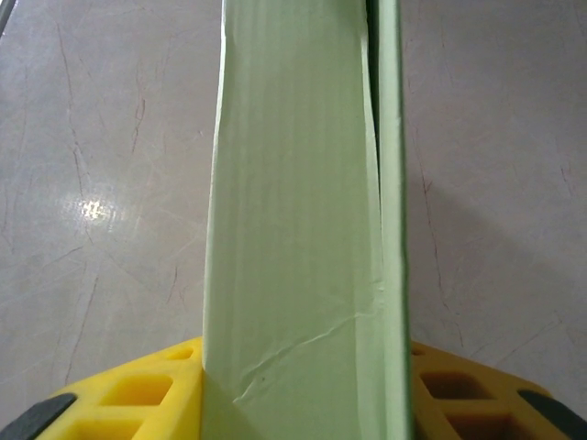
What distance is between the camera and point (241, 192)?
79 mm

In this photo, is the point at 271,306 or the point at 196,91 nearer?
the point at 271,306

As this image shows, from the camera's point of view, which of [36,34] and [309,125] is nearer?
[309,125]

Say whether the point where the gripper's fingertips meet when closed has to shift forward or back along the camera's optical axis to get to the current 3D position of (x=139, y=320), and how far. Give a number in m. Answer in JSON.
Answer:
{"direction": "forward", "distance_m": 0.080}

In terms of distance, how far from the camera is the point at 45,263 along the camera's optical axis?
0.178 m

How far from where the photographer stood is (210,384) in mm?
71

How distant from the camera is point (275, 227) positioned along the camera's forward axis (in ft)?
0.254

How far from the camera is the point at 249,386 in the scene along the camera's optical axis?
0.070m

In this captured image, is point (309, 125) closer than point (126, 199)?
Yes

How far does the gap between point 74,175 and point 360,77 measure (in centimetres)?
16.8

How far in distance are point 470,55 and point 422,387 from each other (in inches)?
8.57

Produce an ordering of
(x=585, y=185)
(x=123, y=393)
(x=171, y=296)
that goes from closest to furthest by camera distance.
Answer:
(x=123, y=393) → (x=171, y=296) → (x=585, y=185)

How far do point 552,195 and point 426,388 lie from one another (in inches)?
7.09

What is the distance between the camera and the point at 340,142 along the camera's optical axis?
8.1cm

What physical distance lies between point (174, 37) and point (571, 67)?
241 millimetres

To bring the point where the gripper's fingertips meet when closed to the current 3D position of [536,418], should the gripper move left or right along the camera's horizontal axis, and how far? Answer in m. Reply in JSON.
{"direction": "right", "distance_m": 0.037}

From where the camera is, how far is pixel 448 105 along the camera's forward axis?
208 millimetres

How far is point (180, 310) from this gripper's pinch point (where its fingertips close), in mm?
98

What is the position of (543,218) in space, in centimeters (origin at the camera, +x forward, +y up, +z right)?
(19.2, 0.1, 13.7)

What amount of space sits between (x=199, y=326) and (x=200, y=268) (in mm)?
28

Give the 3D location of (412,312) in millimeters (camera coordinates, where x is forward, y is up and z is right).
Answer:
(177, -45, 61)

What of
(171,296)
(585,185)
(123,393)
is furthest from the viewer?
(585,185)

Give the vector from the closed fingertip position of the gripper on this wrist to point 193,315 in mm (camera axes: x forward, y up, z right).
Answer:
(81, -11, -48)

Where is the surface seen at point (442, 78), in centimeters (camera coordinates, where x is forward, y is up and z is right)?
(21.2, 8.5, 9.1)

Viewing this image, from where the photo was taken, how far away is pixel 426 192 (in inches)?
7.62

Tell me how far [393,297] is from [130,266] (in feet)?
0.484

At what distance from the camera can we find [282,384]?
70 mm
